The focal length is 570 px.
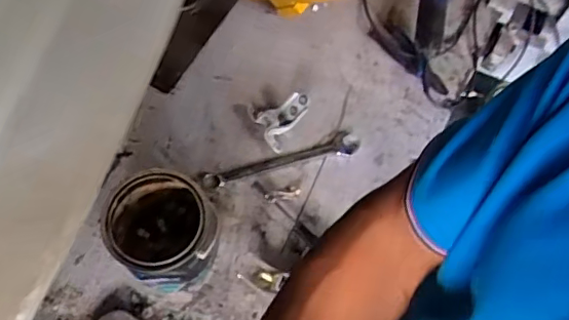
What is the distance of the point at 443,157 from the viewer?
1.224 feet

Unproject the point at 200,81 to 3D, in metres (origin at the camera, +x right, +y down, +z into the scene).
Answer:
(-0.161, -0.151, 1.101)

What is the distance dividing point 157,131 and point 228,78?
0.17 metres

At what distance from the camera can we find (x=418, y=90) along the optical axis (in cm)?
109.7

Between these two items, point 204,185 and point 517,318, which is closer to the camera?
point 517,318

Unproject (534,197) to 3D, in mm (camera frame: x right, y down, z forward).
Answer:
(126, 19, 287)

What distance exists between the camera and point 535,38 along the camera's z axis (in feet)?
4.10

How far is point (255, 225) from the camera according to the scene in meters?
0.99

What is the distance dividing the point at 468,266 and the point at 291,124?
0.70m

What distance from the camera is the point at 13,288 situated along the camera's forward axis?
136 mm

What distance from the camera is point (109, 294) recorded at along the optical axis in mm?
924

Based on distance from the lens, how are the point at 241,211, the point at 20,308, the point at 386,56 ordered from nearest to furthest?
the point at 20,308 → the point at 241,211 → the point at 386,56

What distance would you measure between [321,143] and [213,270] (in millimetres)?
300

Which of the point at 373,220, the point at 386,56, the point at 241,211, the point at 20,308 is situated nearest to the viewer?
the point at 20,308

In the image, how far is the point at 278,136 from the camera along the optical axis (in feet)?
3.40

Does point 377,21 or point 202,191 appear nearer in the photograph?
point 202,191

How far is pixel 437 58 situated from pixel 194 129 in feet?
1.58

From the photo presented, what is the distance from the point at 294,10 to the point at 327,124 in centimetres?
23.9

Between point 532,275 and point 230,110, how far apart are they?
0.84 metres

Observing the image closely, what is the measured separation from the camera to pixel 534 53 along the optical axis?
1.25m

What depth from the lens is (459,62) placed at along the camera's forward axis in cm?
114.6

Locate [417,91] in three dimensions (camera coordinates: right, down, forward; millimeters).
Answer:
(256, -131, 1098)

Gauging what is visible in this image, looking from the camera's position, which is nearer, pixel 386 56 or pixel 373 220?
pixel 373 220
